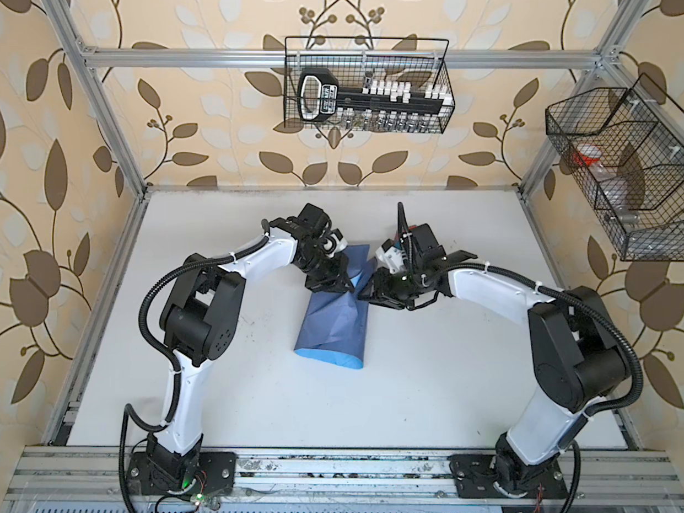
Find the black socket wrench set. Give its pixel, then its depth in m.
(380, 105), 0.847 m
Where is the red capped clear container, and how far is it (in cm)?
(587, 154), 82.1 cm
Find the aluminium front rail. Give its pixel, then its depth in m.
(42, 475), 0.764 m
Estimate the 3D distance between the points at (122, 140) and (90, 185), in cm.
18.6
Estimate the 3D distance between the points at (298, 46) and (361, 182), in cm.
46.2
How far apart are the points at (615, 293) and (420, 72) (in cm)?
66.6
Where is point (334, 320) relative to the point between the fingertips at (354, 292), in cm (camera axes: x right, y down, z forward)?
-5.0, 5.0, -5.6
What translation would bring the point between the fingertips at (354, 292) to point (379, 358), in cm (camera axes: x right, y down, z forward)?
5.3, 14.3, -1.8
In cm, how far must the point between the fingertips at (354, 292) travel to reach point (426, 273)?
24.8
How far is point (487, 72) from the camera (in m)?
0.972
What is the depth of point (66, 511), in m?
0.718
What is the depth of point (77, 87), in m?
0.969
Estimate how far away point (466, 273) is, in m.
0.640
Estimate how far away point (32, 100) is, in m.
0.798
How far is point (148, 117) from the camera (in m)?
1.072
